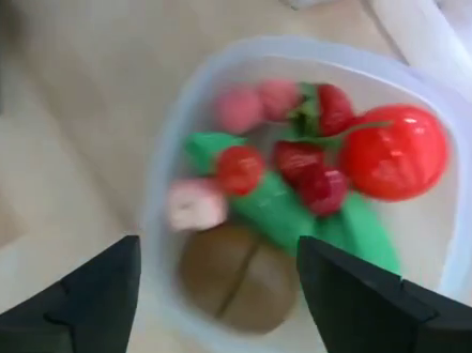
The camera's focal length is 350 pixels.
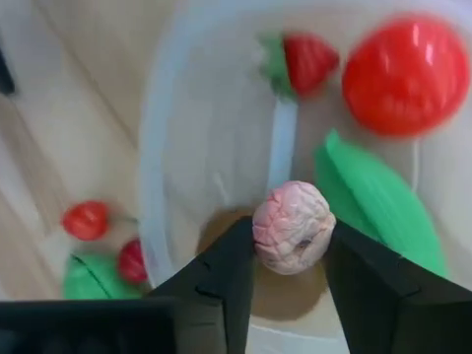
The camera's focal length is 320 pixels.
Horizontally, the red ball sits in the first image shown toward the right.
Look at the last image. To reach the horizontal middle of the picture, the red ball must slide right.
